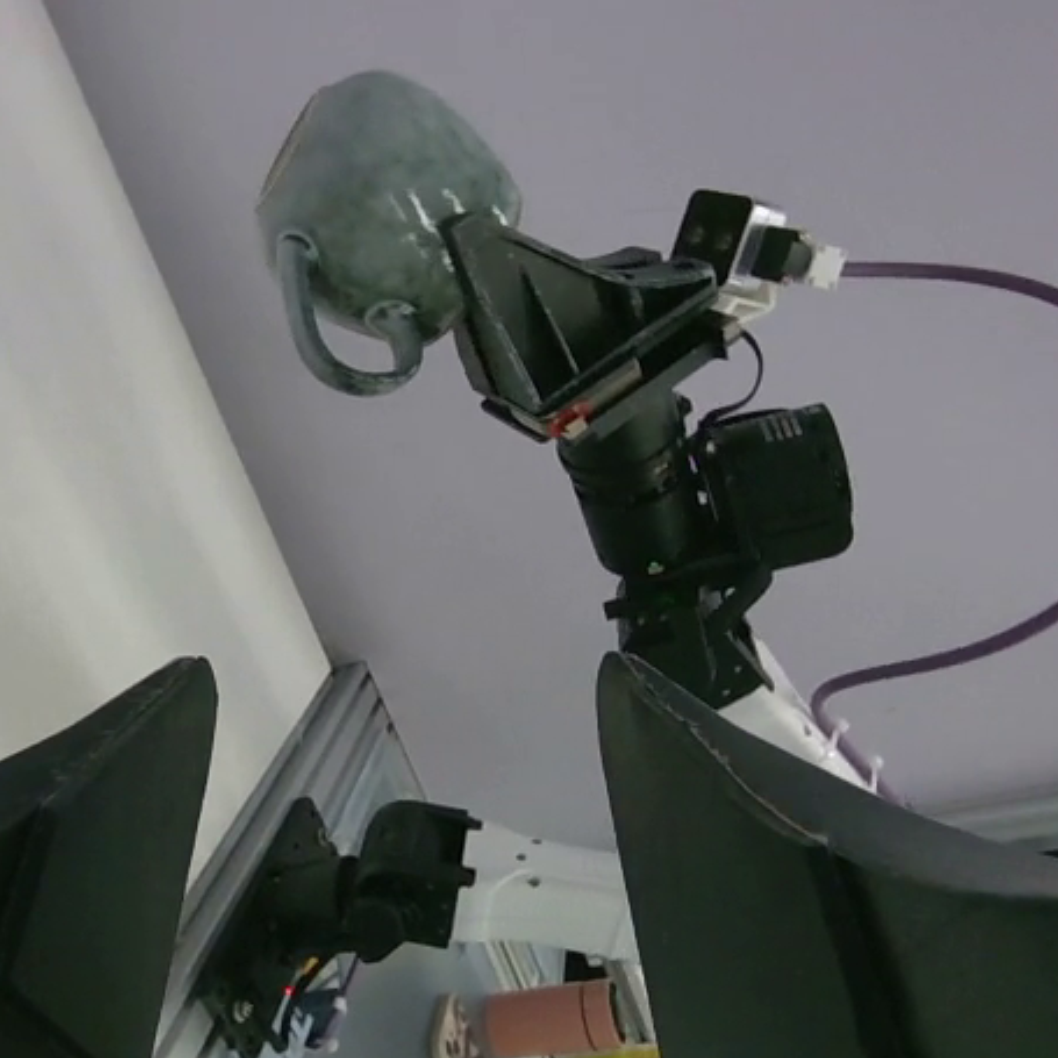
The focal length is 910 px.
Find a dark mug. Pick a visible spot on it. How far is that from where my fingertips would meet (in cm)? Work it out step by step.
Where the fingertips would meet: at (401, 676), depth ≈ 14.9 cm
Dark mug: at (380, 161), depth ≈ 33.6 cm
Forward = object depth − fingertip depth = 33.6 − 14.9 = 18.7 cm
Right of the fingertips ≈ -0.7 cm
Down from the fingertips ≈ -16.7 cm
Straight-line distance = √(forward² + right² + down²) = √(18.7² + (-0.7)² + (-16.7)²) = 25.1 cm
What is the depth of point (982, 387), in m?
0.684
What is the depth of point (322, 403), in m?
0.821
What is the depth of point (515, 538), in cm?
82.7
